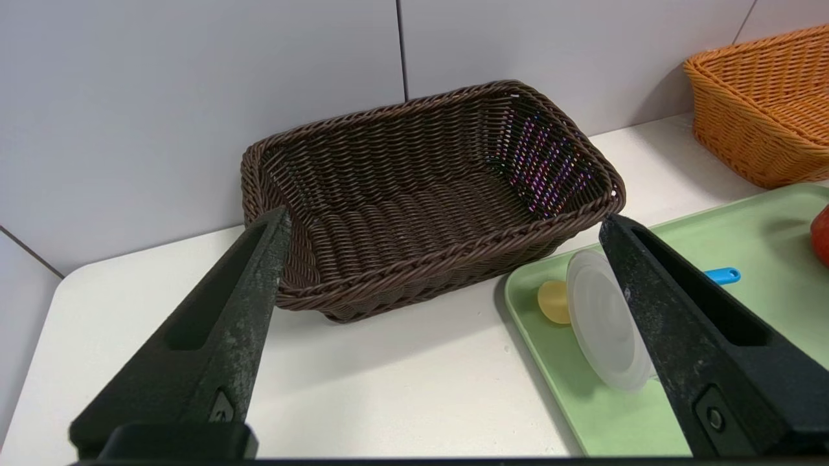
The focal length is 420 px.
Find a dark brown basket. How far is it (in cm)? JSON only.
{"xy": [438, 186], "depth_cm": 47.5}
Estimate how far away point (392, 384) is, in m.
0.342
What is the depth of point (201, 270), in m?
0.438
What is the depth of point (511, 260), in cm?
37.0
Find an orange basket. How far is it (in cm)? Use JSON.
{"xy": [761, 78], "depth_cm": 51.4}
